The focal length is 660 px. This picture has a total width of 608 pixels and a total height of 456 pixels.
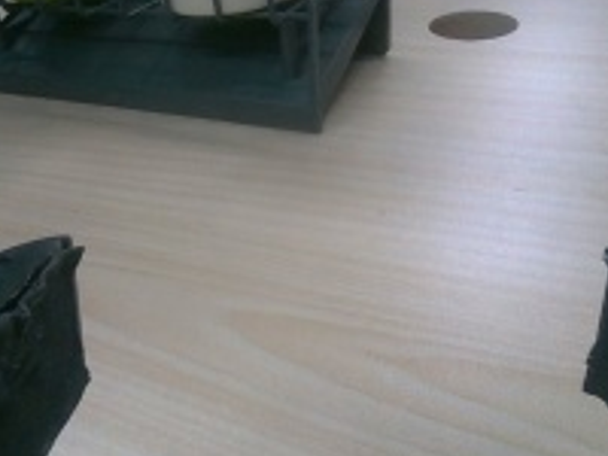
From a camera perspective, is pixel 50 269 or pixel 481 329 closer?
pixel 50 269

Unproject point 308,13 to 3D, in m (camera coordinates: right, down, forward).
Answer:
(0.002, -0.088, 0.272)

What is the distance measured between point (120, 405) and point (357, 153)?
147 mm

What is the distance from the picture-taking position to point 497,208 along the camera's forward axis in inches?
9.44

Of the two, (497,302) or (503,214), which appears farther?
(503,214)

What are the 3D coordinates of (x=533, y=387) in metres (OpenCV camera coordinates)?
(0.059, 0.041, 0.173)

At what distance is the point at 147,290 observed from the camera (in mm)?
217

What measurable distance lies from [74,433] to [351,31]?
0.729 ft

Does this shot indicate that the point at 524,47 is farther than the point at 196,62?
Yes

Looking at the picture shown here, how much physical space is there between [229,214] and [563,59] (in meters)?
0.200

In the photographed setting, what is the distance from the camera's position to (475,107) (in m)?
0.304

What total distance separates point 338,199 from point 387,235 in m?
0.030

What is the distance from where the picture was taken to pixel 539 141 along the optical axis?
0.905ft

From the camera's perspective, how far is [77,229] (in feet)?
0.819

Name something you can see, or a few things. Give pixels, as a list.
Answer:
- wire rack (180, 56)

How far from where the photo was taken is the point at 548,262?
8.39 inches

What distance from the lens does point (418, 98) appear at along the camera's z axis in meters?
0.317

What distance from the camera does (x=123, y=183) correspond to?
0.275m
